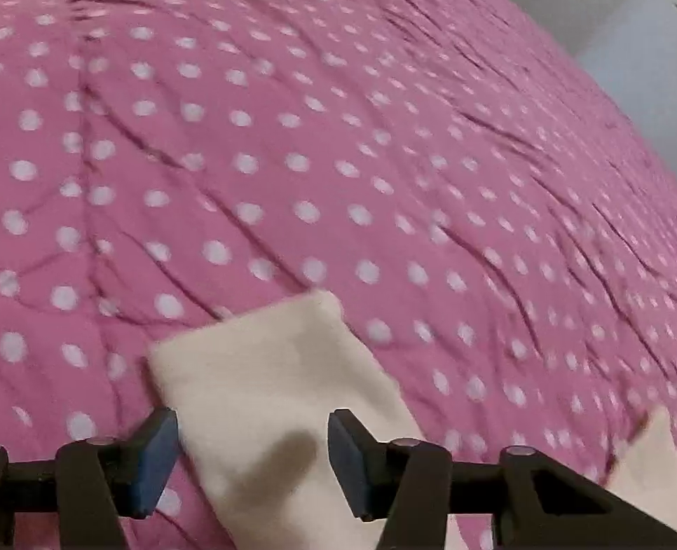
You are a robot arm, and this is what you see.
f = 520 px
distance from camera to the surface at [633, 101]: 173.5 centimeters
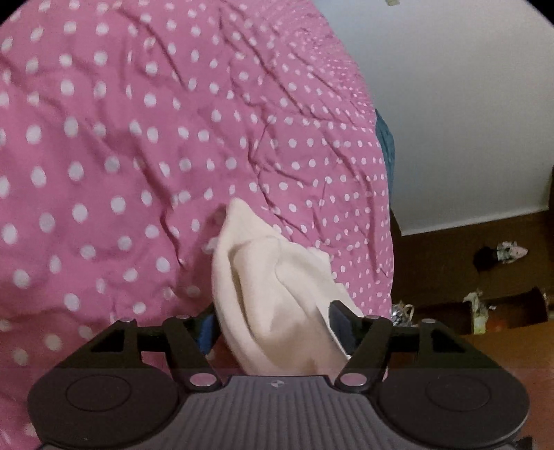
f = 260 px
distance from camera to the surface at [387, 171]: 90.0 centimeters
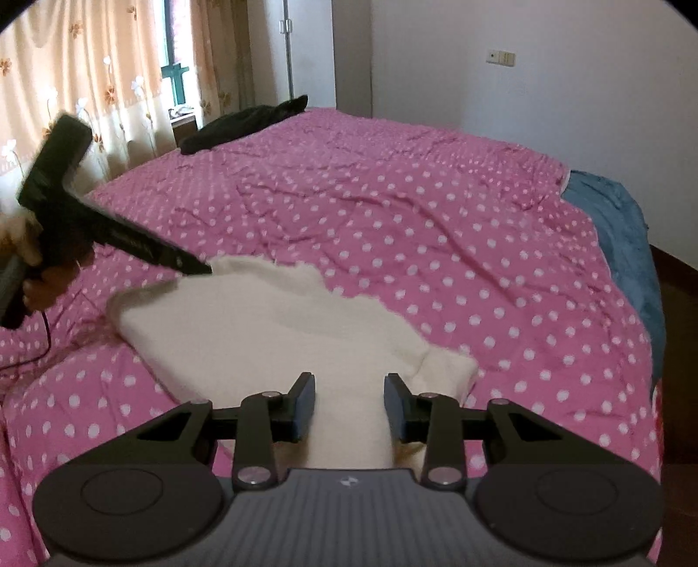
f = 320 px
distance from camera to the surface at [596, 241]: 45.7 centimeters
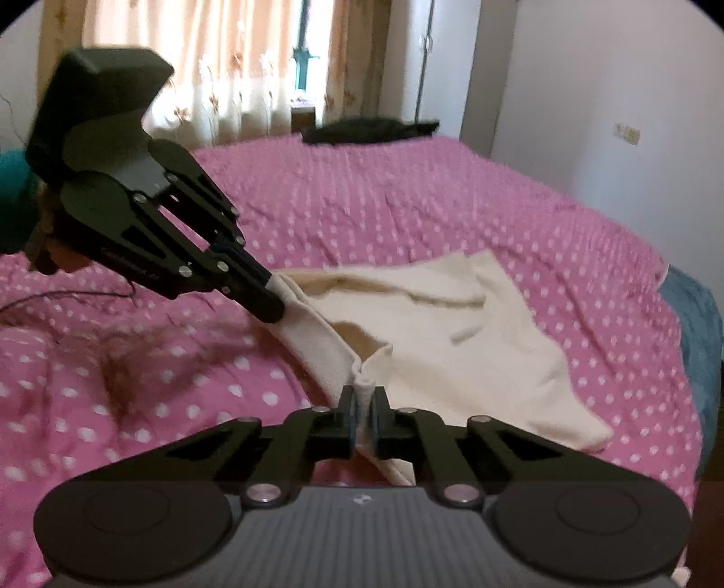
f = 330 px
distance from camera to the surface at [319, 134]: 121.0 centimeters
